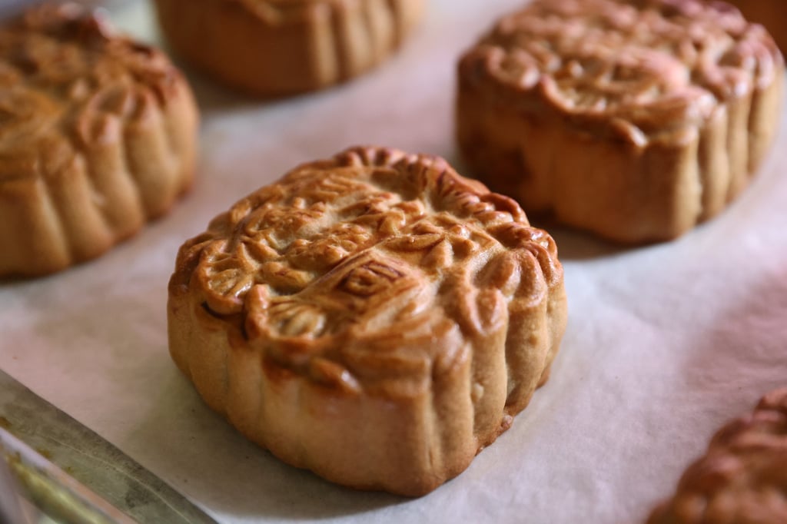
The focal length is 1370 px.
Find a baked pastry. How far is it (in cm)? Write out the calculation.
Position in the image: (369, 318)
Endpoints: (171, 318), (564, 318)
Apparent size = 564 - 171 = 393 px
Physical size ≈ 8.2 cm
Distance = focal length · physical size / apparent size = 1370 · 8.2 / 393 = 28.6 cm
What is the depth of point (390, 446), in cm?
27.6
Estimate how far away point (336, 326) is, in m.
0.28
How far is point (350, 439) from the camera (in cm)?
27.6
